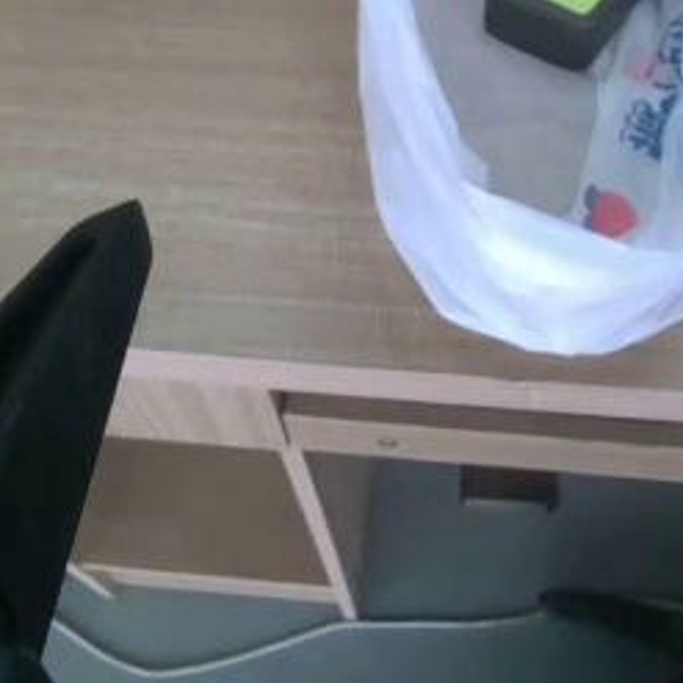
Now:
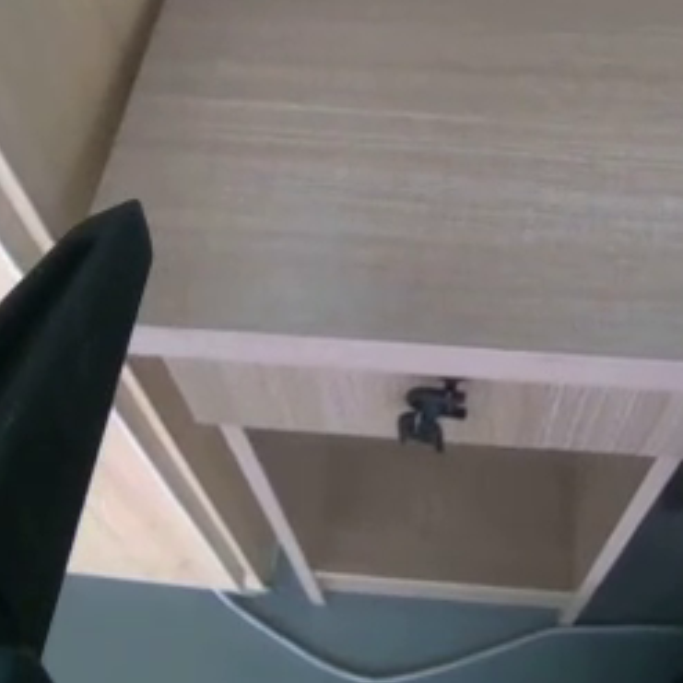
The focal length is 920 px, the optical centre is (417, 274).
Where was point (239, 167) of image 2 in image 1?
out of view
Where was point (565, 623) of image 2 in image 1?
[349, 618]
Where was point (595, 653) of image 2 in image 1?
[382, 649]
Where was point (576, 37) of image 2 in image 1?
[147, 30]
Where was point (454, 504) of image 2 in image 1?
[232, 498]
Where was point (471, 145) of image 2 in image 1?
[2, 135]
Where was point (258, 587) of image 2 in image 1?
hidden
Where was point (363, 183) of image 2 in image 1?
out of view
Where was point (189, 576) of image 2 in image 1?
out of view
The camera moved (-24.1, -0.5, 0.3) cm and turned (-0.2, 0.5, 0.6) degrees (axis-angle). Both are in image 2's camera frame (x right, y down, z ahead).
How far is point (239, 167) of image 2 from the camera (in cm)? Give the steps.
Same point in image 1: out of view, so can't triangulate
Depth by eye: about 44.9 cm
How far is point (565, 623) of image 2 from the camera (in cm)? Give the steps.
Same point in image 1: (349, 618)
Lens distortion: small
Without the rotation = (349, 618) rotated by (0.2, -0.5, -0.6) degrees = (345, 615)
Parallax in x = 345 - 565 = -220 px
Pixels from centre = 345 - 417 = -72 px
Depth = (focal length * move right - pixels from centre * move ahead) / parallax = (920 * (-24.1) - (-72) * 0.3) / (-220) = (-22172 - (-21.6)) / (-220) = -22150.4 / (-220) = 100.7 cm
